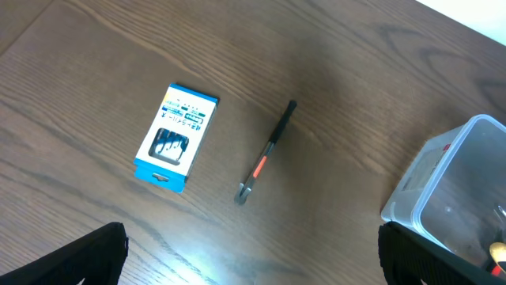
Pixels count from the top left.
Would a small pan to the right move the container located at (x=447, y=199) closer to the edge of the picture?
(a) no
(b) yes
a
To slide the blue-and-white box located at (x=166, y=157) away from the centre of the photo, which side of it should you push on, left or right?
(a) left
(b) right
b
